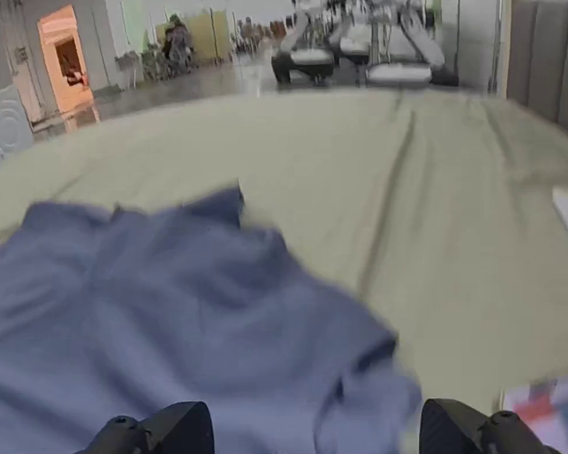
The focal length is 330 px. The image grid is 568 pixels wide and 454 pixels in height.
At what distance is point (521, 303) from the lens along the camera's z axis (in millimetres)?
224

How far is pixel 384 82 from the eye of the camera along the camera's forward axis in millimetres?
2235

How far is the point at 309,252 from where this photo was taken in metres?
0.312

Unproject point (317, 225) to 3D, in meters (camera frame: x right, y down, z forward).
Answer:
(0.035, -0.002, 0.348)

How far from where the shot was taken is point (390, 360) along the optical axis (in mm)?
201

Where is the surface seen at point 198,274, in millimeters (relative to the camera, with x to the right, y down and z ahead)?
(-72, 38, 270)

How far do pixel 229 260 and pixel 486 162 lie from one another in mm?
417

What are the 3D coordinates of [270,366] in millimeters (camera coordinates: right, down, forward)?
(-9, 89, 201)

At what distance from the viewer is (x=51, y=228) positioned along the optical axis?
1.330 feet

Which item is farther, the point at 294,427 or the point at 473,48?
the point at 473,48

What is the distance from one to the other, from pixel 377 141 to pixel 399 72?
2.041 metres

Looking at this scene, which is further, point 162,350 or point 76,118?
point 76,118

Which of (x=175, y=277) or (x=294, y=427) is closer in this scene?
(x=294, y=427)

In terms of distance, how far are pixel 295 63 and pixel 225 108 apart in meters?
3.060

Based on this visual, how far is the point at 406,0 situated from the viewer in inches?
72.61

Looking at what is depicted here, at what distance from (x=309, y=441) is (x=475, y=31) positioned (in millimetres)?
4071

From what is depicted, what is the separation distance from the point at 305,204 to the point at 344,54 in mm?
4749

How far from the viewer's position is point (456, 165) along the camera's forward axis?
44.1cm

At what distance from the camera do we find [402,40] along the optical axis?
445.6 centimetres

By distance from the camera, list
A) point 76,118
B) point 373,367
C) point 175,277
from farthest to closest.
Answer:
point 76,118 → point 175,277 → point 373,367

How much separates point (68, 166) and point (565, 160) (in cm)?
105.3

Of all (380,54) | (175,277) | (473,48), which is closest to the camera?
(175,277)

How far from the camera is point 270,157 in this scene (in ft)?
1.715
